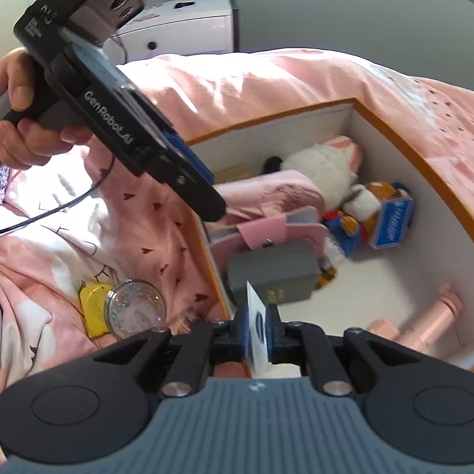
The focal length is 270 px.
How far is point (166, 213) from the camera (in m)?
0.33
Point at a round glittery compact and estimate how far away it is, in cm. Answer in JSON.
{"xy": [133, 305], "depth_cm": 25.9}
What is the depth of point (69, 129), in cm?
13.5
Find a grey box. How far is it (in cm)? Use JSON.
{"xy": [283, 272], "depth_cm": 22.1}
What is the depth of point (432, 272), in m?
0.26
